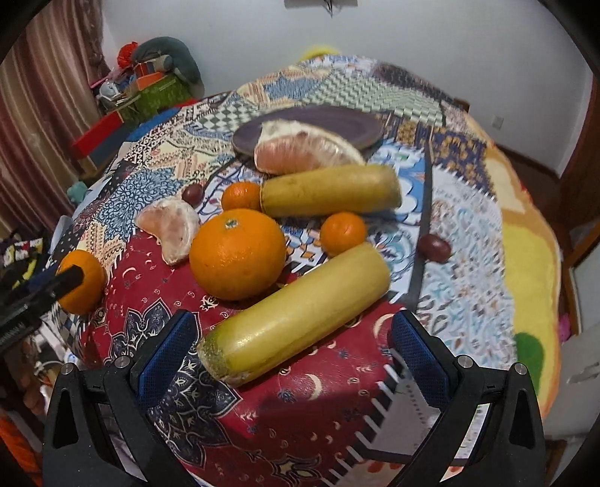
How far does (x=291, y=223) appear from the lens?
0.609 ft

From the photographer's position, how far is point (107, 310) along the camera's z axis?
0.495 feet

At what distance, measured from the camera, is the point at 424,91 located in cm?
39.2

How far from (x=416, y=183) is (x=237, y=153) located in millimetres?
208

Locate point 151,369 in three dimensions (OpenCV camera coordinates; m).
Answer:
(-0.050, 0.043, 0.063)

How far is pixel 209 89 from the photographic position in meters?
1.343

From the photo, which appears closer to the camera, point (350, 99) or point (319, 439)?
point (319, 439)

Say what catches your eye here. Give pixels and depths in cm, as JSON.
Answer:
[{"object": "dark purple plate", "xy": [355, 124], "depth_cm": 27.0}]

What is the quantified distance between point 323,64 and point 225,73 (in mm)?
1192

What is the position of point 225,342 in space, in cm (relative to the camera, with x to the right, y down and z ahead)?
(-3.1, 4.4, 9.8)

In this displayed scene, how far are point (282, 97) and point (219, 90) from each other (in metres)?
1.376

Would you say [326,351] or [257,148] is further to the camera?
[257,148]

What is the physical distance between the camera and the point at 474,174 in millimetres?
213

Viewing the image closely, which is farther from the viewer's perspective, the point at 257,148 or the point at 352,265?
the point at 257,148

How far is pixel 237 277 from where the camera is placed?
124 millimetres

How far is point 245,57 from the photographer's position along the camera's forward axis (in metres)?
1.095

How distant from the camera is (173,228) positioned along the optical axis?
0.180 meters

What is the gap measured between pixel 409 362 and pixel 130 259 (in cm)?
22.3
